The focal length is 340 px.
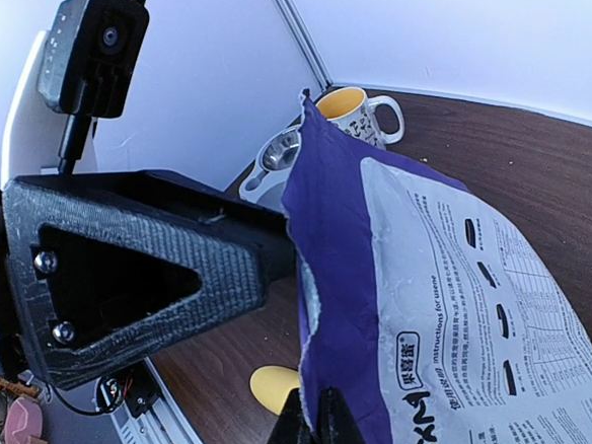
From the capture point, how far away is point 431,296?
0.146 meters

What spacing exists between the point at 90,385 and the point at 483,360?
0.665m

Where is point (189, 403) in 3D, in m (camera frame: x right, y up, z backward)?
(-0.153, -0.257, -0.425)

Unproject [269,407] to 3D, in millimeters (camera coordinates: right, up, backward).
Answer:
(-33, -219, -367)

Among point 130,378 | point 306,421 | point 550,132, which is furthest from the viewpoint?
point 130,378

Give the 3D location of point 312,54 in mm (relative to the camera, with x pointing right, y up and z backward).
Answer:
(39, 422, -796)

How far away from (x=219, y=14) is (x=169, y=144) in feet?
0.984

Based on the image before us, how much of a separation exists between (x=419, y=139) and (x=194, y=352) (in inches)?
19.81

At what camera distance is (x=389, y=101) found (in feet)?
1.580

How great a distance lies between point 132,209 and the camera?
80 mm

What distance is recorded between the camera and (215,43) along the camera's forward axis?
2.137ft

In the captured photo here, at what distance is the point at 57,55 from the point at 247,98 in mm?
693

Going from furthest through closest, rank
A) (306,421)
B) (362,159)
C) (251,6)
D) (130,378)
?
(251,6)
(130,378)
(362,159)
(306,421)

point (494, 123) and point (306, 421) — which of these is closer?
point (306, 421)

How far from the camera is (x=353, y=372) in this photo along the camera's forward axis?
0.110m

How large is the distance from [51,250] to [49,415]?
2.483ft

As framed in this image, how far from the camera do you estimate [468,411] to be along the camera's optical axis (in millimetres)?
123

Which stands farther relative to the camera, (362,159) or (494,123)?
(494,123)

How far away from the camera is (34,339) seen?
81mm

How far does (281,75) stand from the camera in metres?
0.782

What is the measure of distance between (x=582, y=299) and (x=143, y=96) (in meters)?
0.763

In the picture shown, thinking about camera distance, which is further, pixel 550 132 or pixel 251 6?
pixel 251 6

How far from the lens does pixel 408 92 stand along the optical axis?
2.137ft
